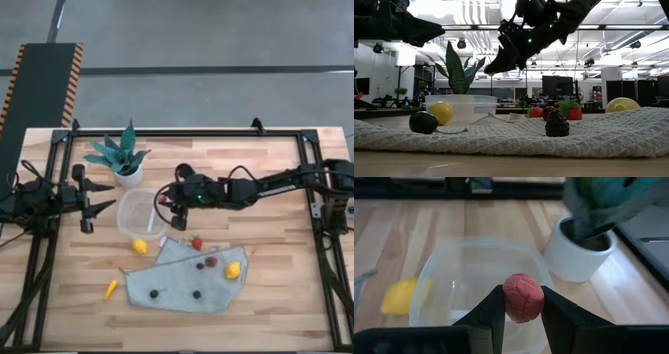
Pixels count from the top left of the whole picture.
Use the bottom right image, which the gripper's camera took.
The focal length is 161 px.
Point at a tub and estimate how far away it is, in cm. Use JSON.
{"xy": [438, 270], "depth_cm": 22.2}
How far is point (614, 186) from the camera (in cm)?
16.0
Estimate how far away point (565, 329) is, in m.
0.07
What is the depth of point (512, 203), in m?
0.42
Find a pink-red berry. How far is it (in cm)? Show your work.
Pixel: (523, 297)
Endpoints: (520, 273), (527, 321)
Size in pixels = √((527 − 520)² + (321 − 273)²) = 49 px
Physical size ≈ 2.8 cm
Distance from the camera = focal length × physical size ÷ size in pixels = 161 × 2.8 ÷ 49 = 9.2 cm
